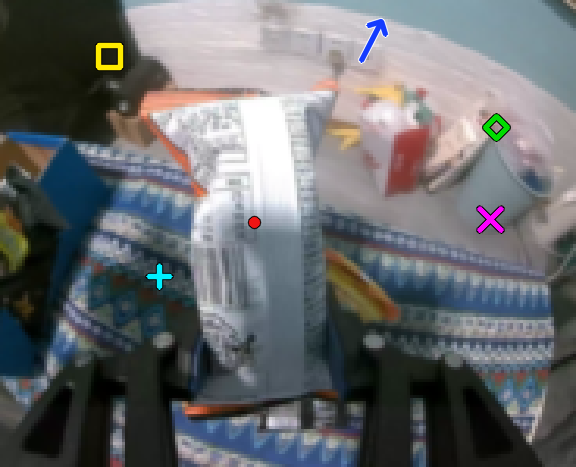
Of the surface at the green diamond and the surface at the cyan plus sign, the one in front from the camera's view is the surface at the cyan plus sign.
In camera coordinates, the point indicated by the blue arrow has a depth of 19.4 in.
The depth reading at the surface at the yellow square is 24.9 in.
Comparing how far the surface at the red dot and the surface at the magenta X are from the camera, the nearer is the surface at the red dot.
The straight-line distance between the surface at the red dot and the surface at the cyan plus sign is 9.4 in.
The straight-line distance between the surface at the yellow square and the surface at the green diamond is 46.2 in.
